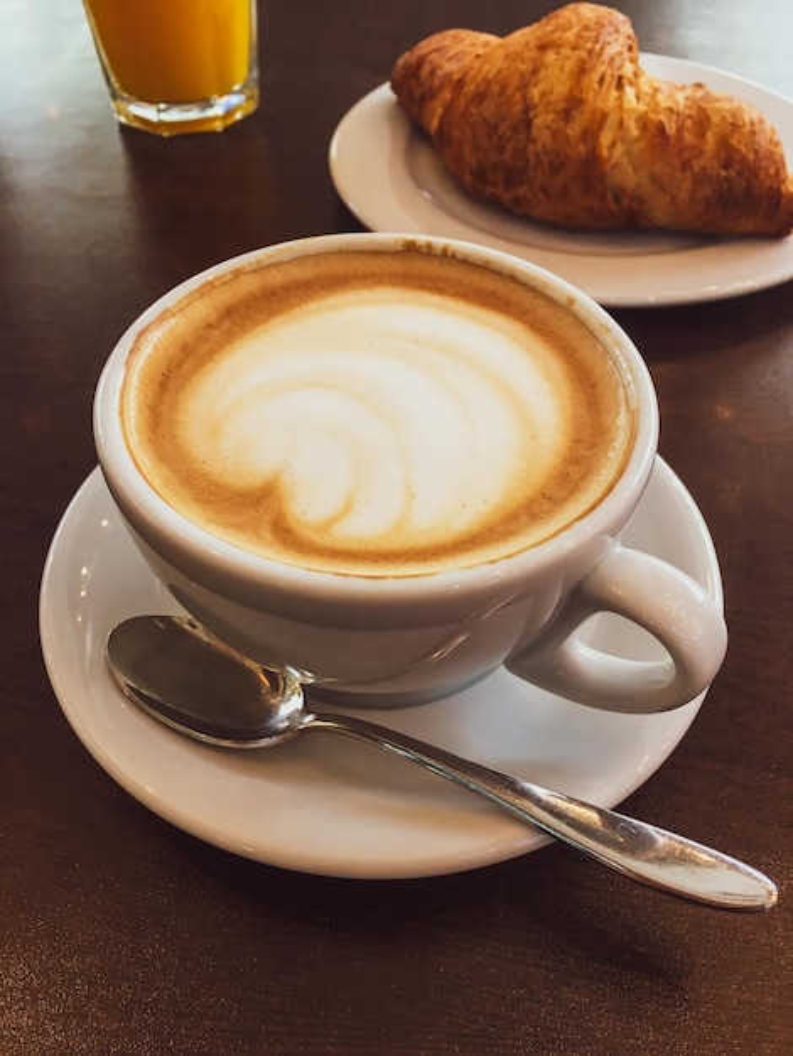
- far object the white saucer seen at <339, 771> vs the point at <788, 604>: The point at <788, 604>.
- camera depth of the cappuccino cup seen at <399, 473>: 11.6in.
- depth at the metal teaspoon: 11.7in.
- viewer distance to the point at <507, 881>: 11.2in.
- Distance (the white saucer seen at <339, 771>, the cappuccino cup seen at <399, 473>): 2.3in.
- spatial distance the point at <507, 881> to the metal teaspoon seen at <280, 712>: 2.1in.
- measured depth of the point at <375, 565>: 10.9in.
